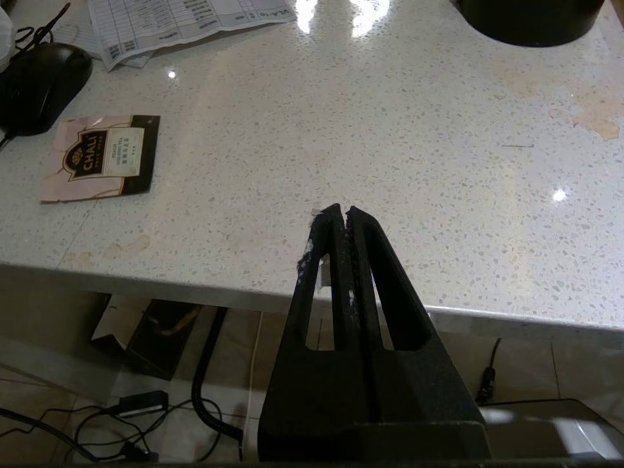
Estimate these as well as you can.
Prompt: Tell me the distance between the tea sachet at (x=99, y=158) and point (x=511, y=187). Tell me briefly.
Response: Measured point to point, the tea sachet at (x=99, y=158) and point (x=511, y=187) are 13.8 inches apart.

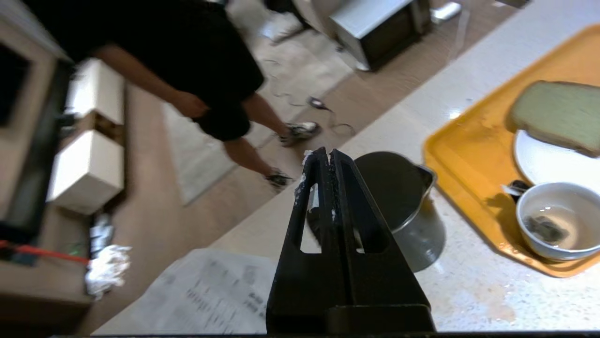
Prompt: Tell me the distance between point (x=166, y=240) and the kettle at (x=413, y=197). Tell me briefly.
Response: Measured point to point, point (x=166, y=240) and the kettle at (x=413, y=197) are 78.4 inches apart.

